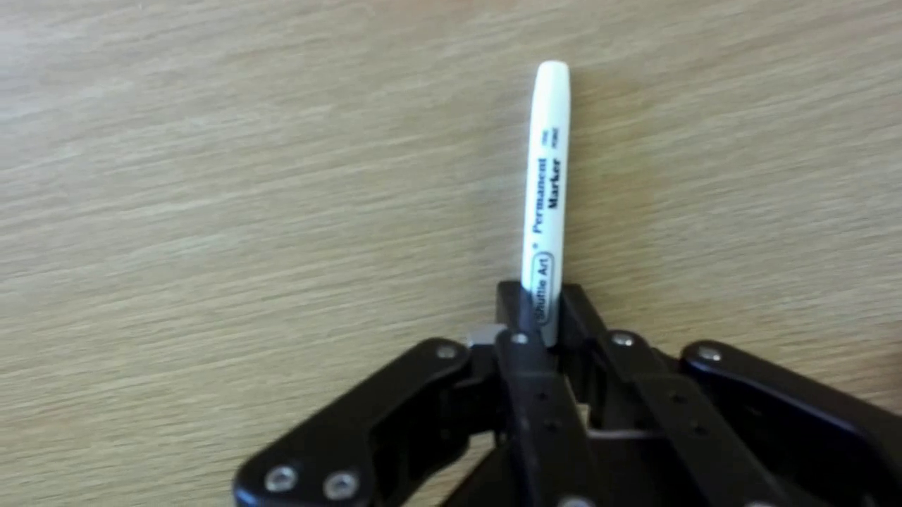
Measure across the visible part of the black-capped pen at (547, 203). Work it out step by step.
Real size ≈ 1.2 cm
Endpoints: (525, 202), (565, 204)
Apparent size = sqrt((565 - 525)^2 + (204 - 202)^2) = 40 px
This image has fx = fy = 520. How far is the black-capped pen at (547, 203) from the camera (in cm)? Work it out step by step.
Depth = focal length * real size / apparent size = 520 * 1.2 / 40 = 15.6 cm
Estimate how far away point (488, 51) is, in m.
0.150
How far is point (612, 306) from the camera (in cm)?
17.1
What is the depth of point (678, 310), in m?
0.171
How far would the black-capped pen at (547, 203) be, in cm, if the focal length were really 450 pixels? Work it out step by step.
Depth = focal length * real size / apparent size = 450 * 1.2 / 40 = 13.5 cm
